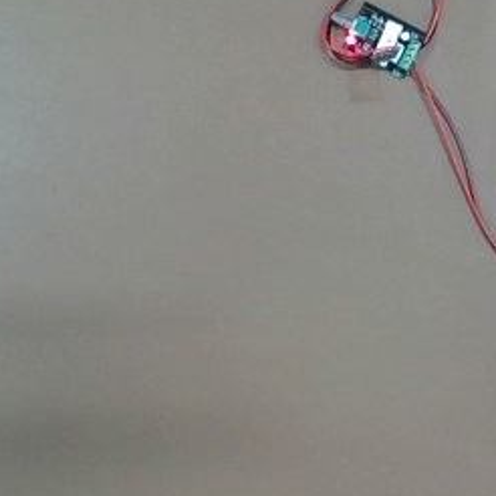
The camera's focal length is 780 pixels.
Hey, how wide's the small circuit board at (380, 37)?
3.3 cm
Quick question, how long is the small circuit board at (380, 37)?
5.1 cm
Please report the distance between the lens and the small circuit board at (380, 37).
53.9 cm
